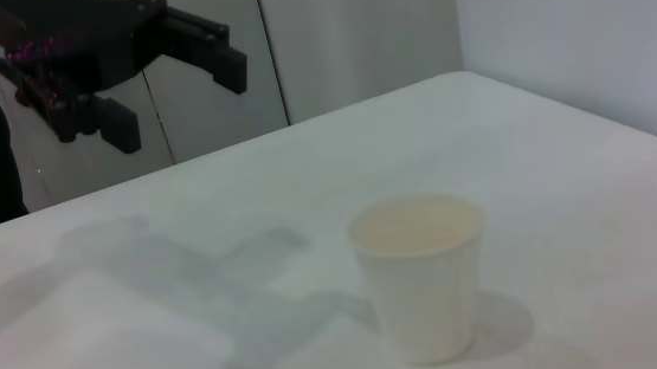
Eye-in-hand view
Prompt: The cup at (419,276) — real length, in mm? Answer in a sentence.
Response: I'd put the cup at (419,276) at 95 mm.

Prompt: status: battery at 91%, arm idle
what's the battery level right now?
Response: The battery is at 91%.

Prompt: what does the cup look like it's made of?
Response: Paper or plastic

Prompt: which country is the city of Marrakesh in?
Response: Morocco

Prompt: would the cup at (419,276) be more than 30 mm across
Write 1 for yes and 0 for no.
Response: 1

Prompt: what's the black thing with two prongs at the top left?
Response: A robot gripper

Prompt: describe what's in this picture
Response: A plain white cup stands on a white surface, with a black gripper at the top left casting a shadow and pale panels behind.

